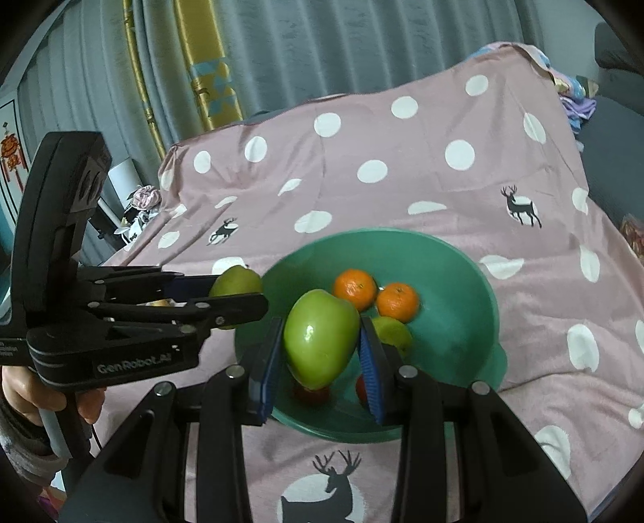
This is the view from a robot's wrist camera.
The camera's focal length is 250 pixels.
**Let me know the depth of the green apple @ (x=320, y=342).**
97 mm

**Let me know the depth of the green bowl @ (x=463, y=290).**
194 mm

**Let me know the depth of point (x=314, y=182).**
545 mm

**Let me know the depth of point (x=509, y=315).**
211 mm

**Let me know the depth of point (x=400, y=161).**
499 mm

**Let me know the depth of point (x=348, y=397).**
192 mm

